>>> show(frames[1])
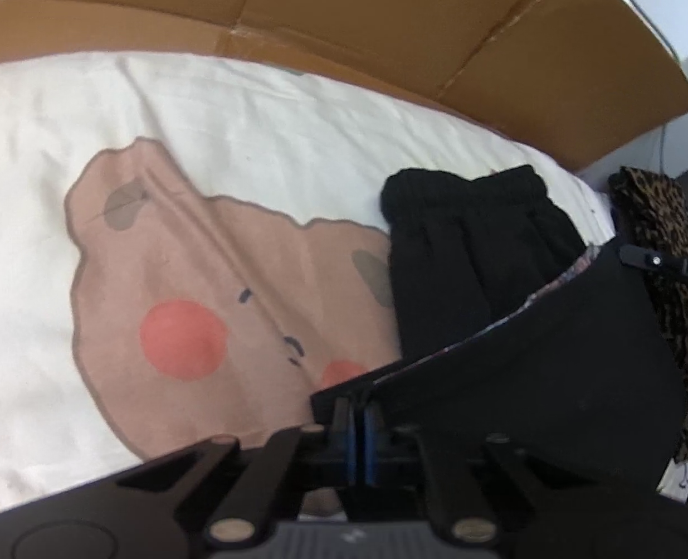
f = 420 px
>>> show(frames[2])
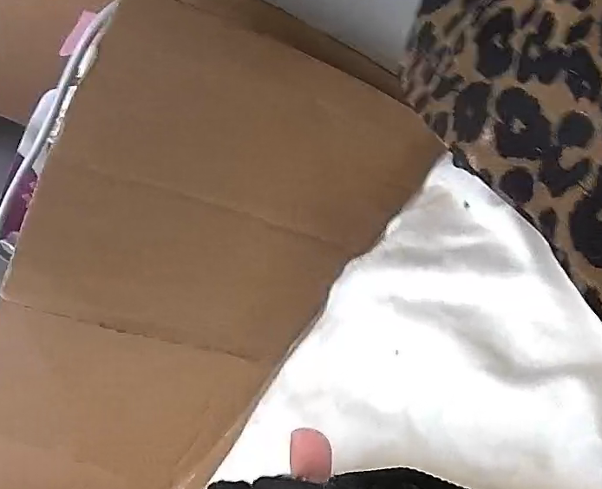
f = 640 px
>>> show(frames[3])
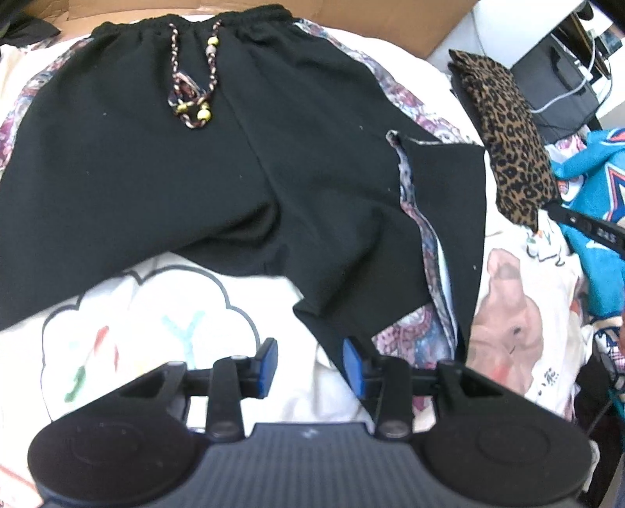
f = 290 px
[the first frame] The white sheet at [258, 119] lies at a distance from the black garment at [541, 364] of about 8.8 inches.
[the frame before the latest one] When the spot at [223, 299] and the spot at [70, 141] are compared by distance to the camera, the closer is the spot at [70, 141].
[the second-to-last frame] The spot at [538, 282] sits 10.3 inches from the camera.
